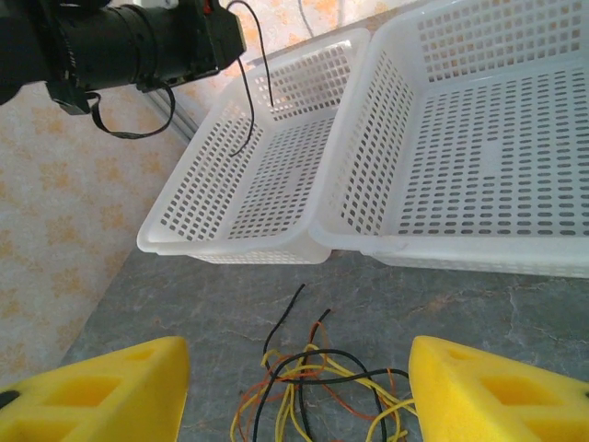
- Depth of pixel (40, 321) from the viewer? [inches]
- Roughly 23.8 inches.
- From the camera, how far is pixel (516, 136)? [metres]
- I'd estimate 0.383 metres.
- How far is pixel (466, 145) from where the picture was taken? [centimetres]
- Depth: 41.0 centimetres.
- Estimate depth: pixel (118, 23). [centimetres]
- The camera is 25.9 centimetres from pixel (118, 23).
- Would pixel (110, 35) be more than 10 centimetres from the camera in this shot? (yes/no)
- yes
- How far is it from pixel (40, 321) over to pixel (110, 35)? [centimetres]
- I get 55.6 centimetres.
